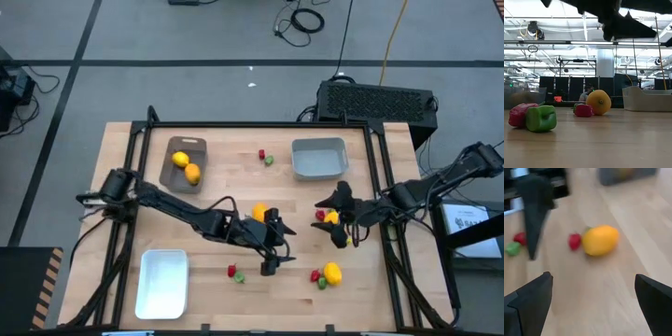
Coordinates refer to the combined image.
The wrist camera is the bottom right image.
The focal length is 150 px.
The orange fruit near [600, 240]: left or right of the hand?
Right
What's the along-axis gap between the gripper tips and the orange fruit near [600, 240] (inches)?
~7.2 inches
